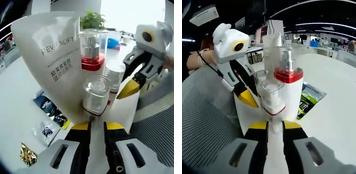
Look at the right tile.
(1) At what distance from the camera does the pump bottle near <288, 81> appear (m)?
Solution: around 0.097 m
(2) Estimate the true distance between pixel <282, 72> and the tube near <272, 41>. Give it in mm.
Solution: around 57 mm
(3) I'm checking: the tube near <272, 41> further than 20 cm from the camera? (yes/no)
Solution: no
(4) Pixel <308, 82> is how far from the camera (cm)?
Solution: around 29.8 cm
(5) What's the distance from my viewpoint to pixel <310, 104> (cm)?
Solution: around 19.5 cm
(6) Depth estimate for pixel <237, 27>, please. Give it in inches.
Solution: around 49.7 in
